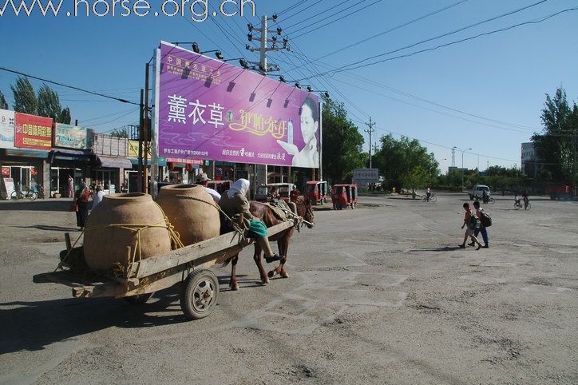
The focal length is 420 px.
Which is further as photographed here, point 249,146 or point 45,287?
point 249,146

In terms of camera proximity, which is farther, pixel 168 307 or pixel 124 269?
pixel 168 307

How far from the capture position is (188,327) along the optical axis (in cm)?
510

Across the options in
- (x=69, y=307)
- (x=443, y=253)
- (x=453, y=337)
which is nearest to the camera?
(x=453, y=337)

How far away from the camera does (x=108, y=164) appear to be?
3062 cm

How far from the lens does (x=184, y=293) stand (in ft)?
16.9

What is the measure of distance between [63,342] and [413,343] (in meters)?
3.81

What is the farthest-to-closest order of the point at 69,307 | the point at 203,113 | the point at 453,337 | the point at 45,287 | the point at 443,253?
1. the point at 203,113
2. the point at 443,253
3. the point at 45,287
4. the point at 69,307
5. the point at 453,337

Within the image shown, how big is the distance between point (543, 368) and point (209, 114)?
18.8m

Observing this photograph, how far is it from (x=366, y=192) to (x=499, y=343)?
63.8m

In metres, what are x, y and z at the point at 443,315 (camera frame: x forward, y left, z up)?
(5.68, -2.07, -1.64)

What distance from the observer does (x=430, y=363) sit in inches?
162

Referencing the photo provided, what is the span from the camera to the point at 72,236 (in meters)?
14.2

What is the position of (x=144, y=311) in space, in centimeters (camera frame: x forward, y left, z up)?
(576, 196, -160)

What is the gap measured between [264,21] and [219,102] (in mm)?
10070

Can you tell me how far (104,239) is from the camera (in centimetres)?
461

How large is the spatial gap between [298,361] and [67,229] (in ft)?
45.2

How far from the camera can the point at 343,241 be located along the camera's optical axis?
13.3 metres

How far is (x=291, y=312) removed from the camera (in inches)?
227

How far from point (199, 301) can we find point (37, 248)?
801cm

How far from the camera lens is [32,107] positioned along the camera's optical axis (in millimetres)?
47899

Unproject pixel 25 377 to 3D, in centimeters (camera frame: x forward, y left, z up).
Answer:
(375, 232, -162)

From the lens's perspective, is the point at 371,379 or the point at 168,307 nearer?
the point at 371,379
